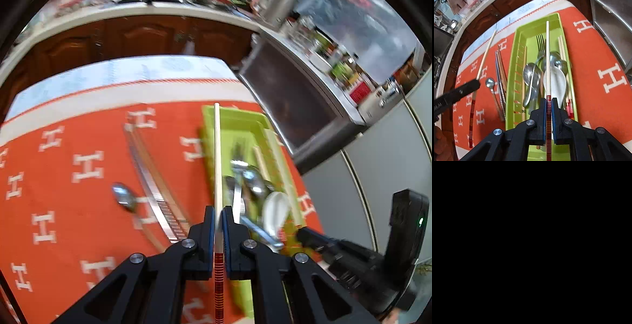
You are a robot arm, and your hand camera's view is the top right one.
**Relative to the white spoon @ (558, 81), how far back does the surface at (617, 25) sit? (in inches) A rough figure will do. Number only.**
11

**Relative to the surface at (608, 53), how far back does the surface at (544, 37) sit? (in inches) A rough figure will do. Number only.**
4

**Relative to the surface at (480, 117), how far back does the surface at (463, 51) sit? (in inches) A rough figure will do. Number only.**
17

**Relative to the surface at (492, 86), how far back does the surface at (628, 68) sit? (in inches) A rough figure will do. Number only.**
9

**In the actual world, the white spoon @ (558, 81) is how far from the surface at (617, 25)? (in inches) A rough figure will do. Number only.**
27

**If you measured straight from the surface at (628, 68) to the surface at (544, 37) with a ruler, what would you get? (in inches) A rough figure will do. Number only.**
28

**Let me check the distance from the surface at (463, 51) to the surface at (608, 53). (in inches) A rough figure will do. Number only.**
36

